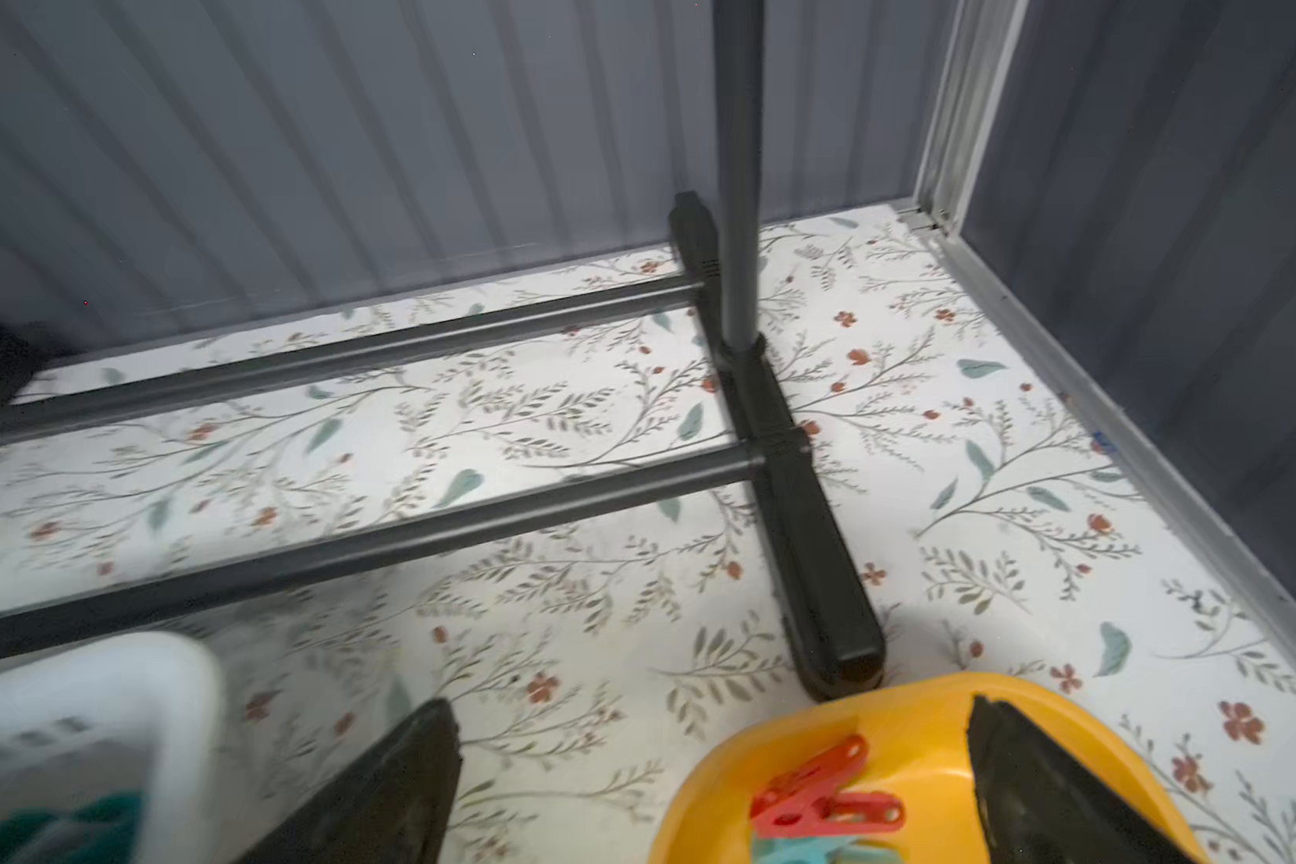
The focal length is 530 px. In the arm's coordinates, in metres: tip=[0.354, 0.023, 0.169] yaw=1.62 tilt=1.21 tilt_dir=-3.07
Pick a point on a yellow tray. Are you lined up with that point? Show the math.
Yellow tray: at (913, 716)
Where the gripper would land if it went straight down: (744, 845)
Offset right in the picture ≈ 0.063 m
Offset up in the picture ≈ 0.033 m
Picture right, in the arm's axes = (cos(yaw), sin(yaw)) = (cos(1.62), sin(1.62)) = (-0.049, 0.999)
Picture up, in the arm's axes = (-sin(yaw), cos(yaw)) = (-0.999, -0.049)
Move = offset right × picture right + offset up × picture up = 0.063 × (-0.049, 0.999) + 0.033 × (-0.999, -0.049) = (-0.036, 0.061) m
Goal = tip + move = (0.354, 0.023) + (-0.036, 0.061) = (0.318, 0.084) m
Length of the move = √((-0.036)² + 0.061²) = 0.071 m
Lined up (within 0.02 m)? 0.071 ≥ 0.02, so no
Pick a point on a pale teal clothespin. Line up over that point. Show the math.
Pale teal clothespin: at (815, 858)
Where the gripper would land if it went straight down: (744, 845)
Offset right in the picture ≈ 0.026 m
Offset up in the picture ≈ -0.002 m
Picture right, in the arm's axes = (cos(yaw), sin(yaw)) = (cos(1.62), sin(1.62)) = (-0.049, 0.999)
Picture up, in the arm's axes = (-sin(yaw), cos(yaw)) = (-0.999, -0.049)
Move = offset right × picture right + offset up × picture up = 0.026 × (-0.049, 0.999) + (-0.002) × (-0.999, -0.049) = (0.001, 0.026) m
Goal = tip + move = (0.354, 0.023) + (0.001, 0.026) = (0.355, 0.049) m
Length of the move = √(0.001² + 0.026²) = 0.026 m
Lined up to begin with (within 0.02 m)? 0.026 ≥ 0.02, so no
